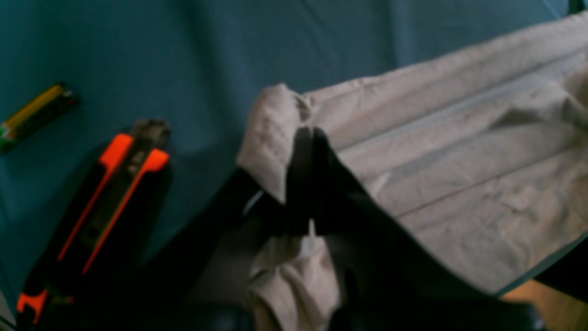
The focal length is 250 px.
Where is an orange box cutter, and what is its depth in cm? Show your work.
Location: (133, 159)
Edges: (48, 308), (158, 120)
Size in pixels = sqrt((158 - 48)^2 + (308 - 120)^2) = 218 px
Real size ≈ 12.4 cm
Depth = focal length * real size / size in pixels = 250 * 12.4 / 218 = 14.2 cm
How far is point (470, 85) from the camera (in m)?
0.207
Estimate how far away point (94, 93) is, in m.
0.148
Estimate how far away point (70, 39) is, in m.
0.142
